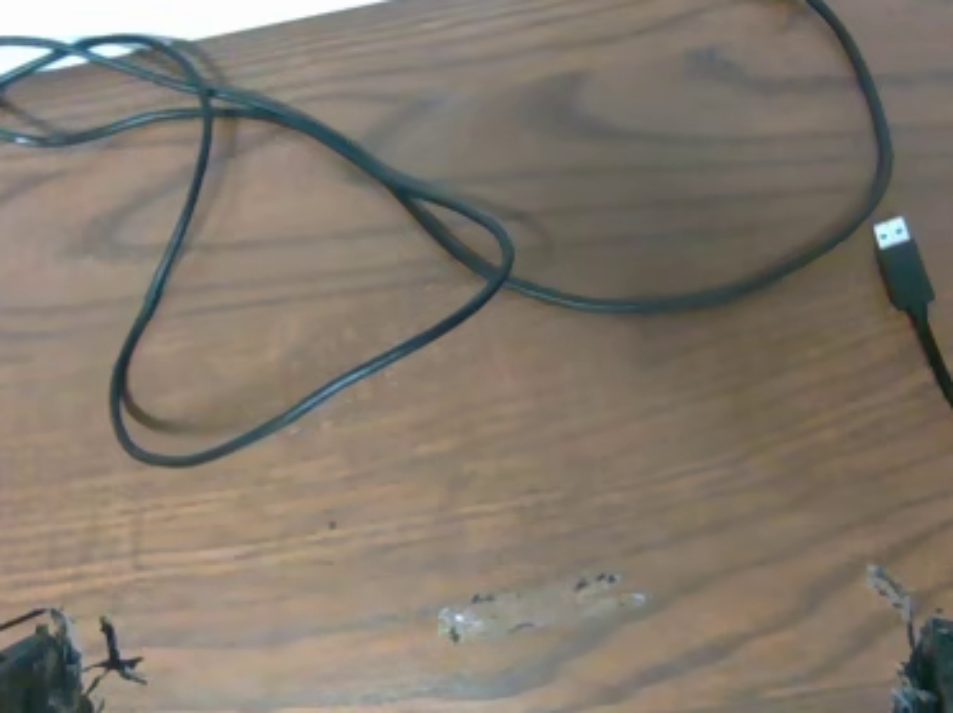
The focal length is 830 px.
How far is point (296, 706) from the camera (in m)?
0.33
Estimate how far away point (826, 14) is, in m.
0.38
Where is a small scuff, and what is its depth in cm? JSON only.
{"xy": [505, 614], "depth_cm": 32.9}
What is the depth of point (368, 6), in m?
0.41
